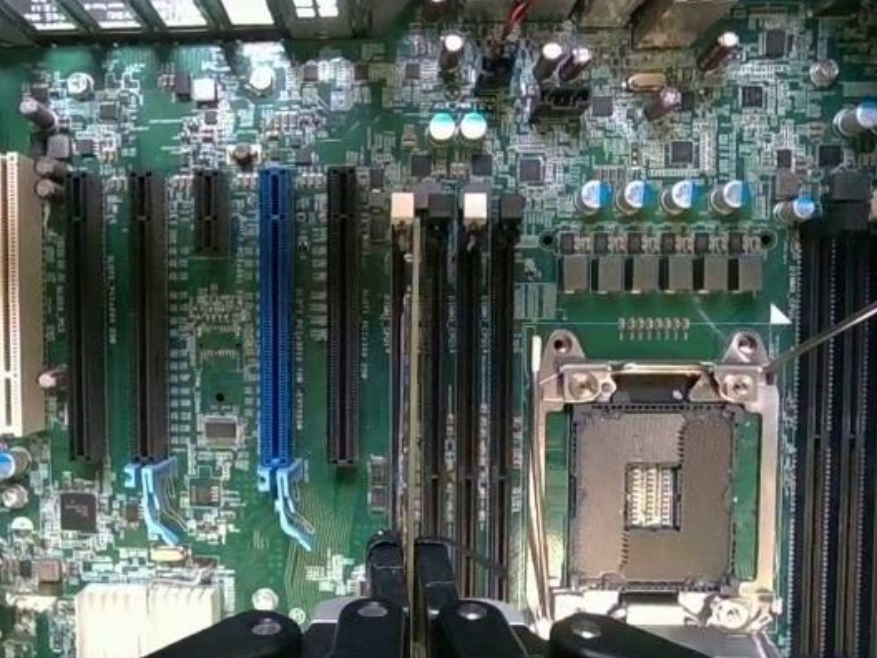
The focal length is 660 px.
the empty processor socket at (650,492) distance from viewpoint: 20 cm
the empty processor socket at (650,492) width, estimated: 5 cm
